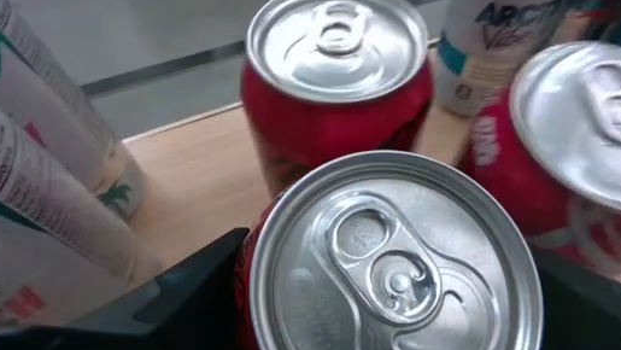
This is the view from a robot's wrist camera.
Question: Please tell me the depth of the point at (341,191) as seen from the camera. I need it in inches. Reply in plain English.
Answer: The point at (341,191) appears at a camera distance of 3.1 in.

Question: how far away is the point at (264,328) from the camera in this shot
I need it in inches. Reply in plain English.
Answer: In this image, the depth of the point at (264,328) is roughly 2.6 in.

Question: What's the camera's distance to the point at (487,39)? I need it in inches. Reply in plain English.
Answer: Measured from the camera, the point at (487,39) is 7.8 in away.

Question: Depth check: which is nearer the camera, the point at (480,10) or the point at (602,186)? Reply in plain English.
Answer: Looking at the point at (480,10) and the point at (602,186), what sits nearer the lens is the point at (602,186).

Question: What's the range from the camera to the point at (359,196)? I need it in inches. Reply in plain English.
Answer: Along the camera's viewing axis, the point at (359,196) is 3.1 in out.

